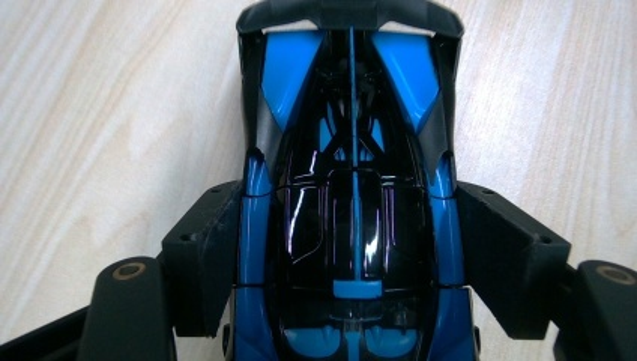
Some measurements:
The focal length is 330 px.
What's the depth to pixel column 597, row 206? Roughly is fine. It's roughly 12 cm from the lens.
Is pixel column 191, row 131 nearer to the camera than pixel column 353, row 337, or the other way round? Closer: pixel column 353, row 337
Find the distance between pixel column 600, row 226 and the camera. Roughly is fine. Roughly 12 cm.
